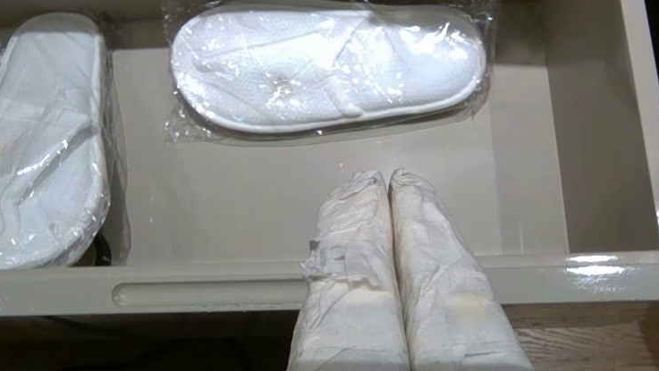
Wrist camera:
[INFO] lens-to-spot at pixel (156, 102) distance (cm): 55.7
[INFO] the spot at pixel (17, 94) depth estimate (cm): 50.7
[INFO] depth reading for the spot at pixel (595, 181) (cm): 44.0
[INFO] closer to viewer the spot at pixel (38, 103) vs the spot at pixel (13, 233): spot at pixel (13, 233)
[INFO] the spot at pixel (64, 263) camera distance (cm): 42.8
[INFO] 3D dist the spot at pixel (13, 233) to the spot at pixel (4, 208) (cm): 2.4
